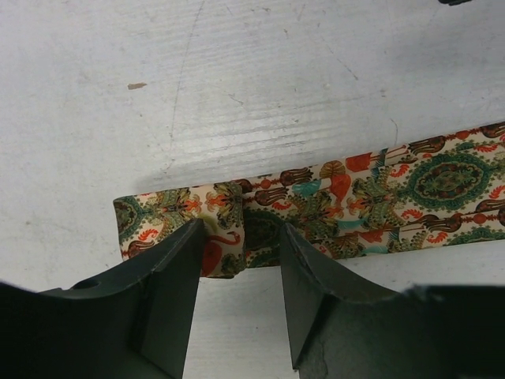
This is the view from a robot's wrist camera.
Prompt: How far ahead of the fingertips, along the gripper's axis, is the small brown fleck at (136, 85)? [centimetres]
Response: 9.2

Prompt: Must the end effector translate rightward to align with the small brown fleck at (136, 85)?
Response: Nope

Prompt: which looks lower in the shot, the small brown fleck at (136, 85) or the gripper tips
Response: The gripper tips

